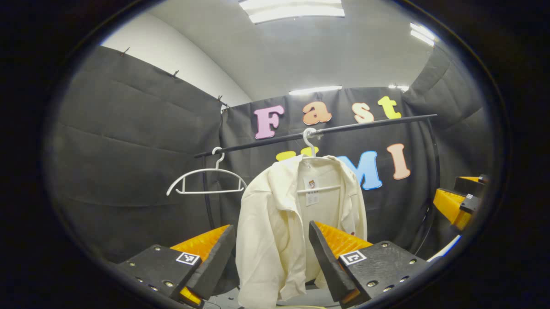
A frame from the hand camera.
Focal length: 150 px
Find the distance between the spot at pixel (331, 135) and the camera.
Roughly 107.5 centimetres.
Estimate the distance from the camera to the spot at pixel (274, 83).
Somewhere near 262.8 centimetres.
The spot at pixel (327, 108) is it farther from camera than the spot at pixel (377, 180)? True or false?
true
How far apart are the spot at pixel (300, 188) and the spot at pixel (377, 180) in real space, point to point?
Close to 77.6 centimetres.
Please tell me the depth of the spot at pixel (300, 188) as seen from the camera.
The spot at pixel (300, 188) sits about 38.5 centimetres away.
Compute the depth of the spot at pixel (232, 160) in camera coordinates.
Close to 116.8 centimetres.
